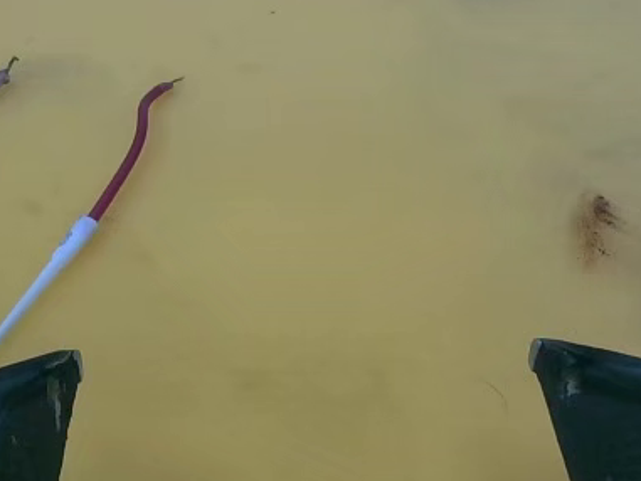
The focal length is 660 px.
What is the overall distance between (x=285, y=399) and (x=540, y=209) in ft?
0.300

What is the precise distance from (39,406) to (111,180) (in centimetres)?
10.0

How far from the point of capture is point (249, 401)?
5.16 inches

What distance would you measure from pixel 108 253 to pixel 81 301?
0.015 meters

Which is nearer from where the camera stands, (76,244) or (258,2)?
(76,244)

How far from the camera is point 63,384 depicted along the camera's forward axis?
91mm

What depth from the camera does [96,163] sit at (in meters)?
0.174

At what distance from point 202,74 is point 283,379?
0.109 m

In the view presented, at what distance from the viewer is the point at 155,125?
187mm

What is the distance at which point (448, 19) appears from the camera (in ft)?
0.791

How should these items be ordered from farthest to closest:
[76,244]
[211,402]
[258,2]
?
[258,2] → [76,244] → [211,402]

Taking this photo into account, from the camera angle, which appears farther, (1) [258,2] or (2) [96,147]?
(1) [258,2]

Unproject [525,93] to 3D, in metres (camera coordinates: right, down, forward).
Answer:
(0.063, -0.045, 0.216)

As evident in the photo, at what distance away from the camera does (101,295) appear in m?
0.146

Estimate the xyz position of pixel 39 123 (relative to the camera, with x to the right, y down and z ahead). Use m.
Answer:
(-0.080, -0.033, 0.182)

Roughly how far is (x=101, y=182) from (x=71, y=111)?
0.031m

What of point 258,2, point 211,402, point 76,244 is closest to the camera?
point 211,402

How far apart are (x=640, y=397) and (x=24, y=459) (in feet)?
0.240

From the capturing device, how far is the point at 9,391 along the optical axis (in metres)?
0.074

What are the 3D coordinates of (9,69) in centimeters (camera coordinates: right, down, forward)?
(-9.6, -5.3, 19.8)

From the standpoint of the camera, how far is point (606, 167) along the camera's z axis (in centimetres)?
19.7

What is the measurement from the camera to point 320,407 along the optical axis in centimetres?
13.3
